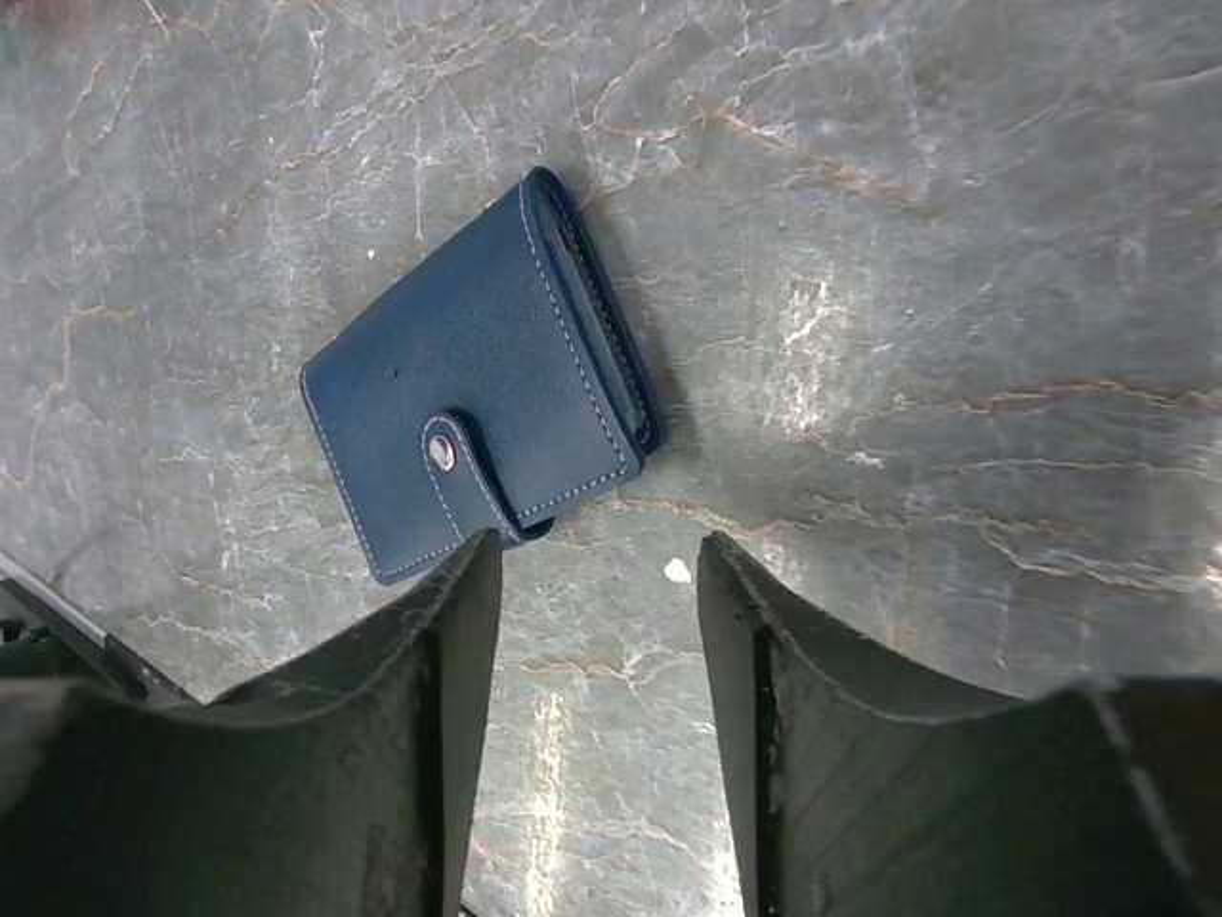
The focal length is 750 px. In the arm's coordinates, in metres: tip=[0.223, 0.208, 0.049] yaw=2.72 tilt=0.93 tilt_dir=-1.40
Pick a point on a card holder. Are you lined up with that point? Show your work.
Card holder: at (485, 400)
Spot straight below the gripper: (690, 514)
Gap right in the picture ≈ -0.047 m
Gap up in the picture ≈ 0.027 m
Picture right, in the arm's axes = (cos(yaw), sin(yaw)) = (cos(2.72), sin(2.72)) = (-0.912, 0.409)
Picture up, in the arm's axes = (-sin(yaw), cos(yaw)) = (-0.409, -0.912)
Move = gap right · picture right + gap up · picture up = -0.047 · (-0.912, 0.409) + 0.027 · (-0.409, -0.912) = (0.032, -0.044) m
Goal = tip + move = (0.223, 0.208) + (0.032, -0.044) = (0.255, 0.164) m
Length of the move = √(0.032² + (-0.044)²) = 0.054 m
Lined up (within 0.02 m)? 0.054 ≥ 0.02, so no
